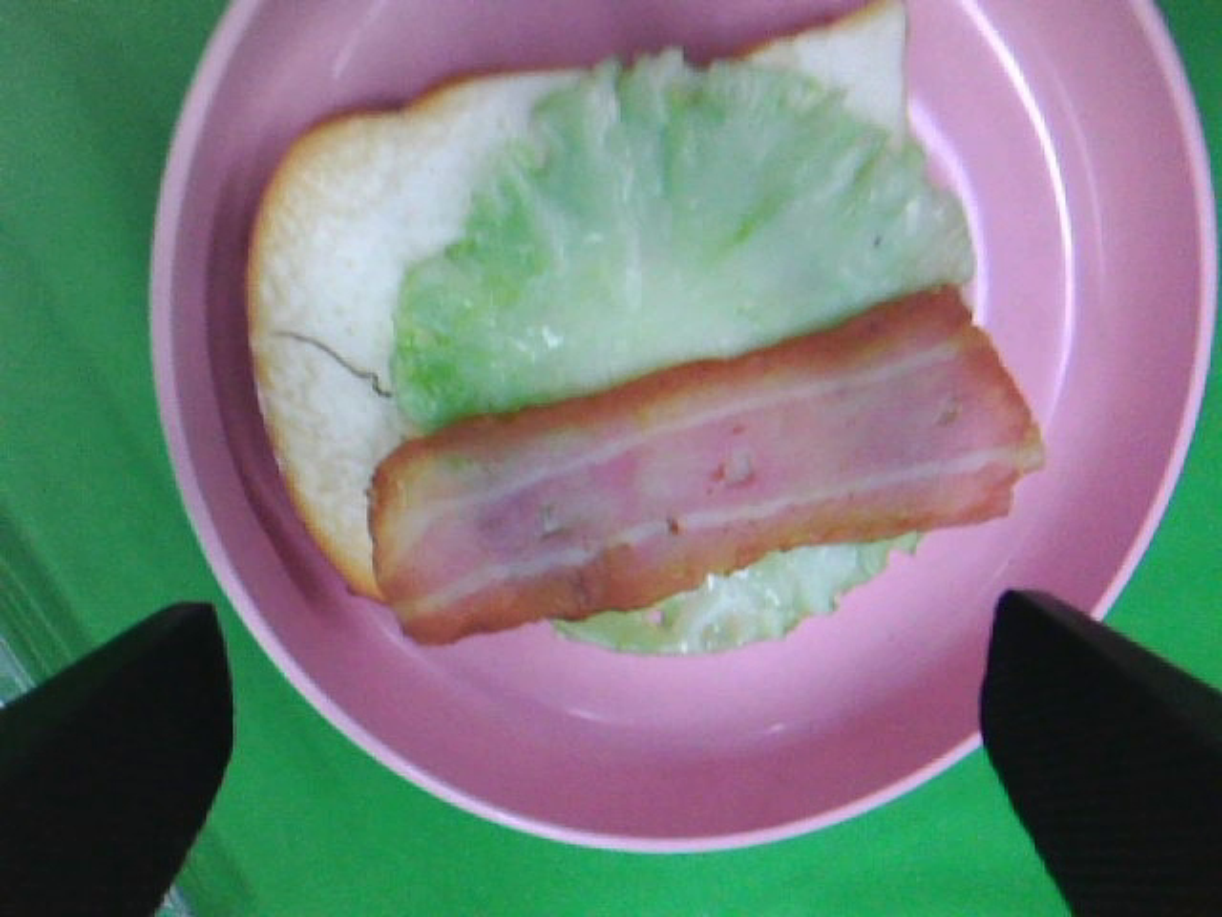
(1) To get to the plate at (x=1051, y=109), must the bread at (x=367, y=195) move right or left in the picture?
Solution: right
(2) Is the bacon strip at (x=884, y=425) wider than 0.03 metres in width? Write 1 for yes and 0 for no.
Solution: 1
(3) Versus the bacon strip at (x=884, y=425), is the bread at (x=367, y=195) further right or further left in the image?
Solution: left
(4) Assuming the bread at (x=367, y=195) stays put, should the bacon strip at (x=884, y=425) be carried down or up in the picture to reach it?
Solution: up
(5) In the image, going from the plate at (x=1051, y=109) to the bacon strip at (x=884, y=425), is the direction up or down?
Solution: down
